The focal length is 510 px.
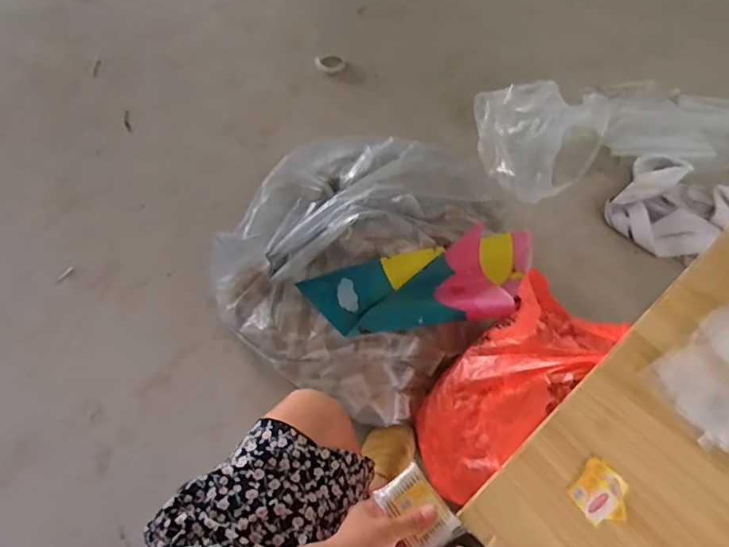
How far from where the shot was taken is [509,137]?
133.4 cm

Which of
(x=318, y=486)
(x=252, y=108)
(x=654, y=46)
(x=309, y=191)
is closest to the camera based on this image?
(x=318, y=486)

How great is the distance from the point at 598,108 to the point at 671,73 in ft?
2.569

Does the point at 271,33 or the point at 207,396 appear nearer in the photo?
the point at 207,396

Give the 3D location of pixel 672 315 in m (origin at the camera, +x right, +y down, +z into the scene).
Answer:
(0.401, 0.055, 0.661)

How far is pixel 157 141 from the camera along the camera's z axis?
5.294 feet

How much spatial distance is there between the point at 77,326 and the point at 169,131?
72.5cm

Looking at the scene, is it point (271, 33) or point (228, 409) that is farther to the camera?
point (271, 33)

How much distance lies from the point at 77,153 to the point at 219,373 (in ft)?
2.492

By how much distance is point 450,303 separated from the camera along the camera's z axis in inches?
40.09

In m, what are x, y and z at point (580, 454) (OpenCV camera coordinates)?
(0.244, 0.204, 0.574)

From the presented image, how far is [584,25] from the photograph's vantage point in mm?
2030

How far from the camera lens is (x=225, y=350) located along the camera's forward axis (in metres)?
1.145

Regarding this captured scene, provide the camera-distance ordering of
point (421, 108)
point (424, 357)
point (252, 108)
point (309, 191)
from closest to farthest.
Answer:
1. point (424, 357)
2. point (309, 191)
3. point (421, 108)
4. point (252, 108)

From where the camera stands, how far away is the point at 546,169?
127.9 cm

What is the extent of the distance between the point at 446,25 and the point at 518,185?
0.972m

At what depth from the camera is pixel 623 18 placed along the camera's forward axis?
2.054 meters

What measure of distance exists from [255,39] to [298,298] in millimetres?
1094

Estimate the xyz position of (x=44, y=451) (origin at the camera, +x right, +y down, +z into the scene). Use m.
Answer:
(-0.652, 0.362, 1.042)

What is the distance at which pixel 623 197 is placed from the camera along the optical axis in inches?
54.65

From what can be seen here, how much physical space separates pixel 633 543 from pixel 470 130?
1.210 metres

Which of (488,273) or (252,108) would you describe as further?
(252,108)

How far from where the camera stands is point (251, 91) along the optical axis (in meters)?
1.724
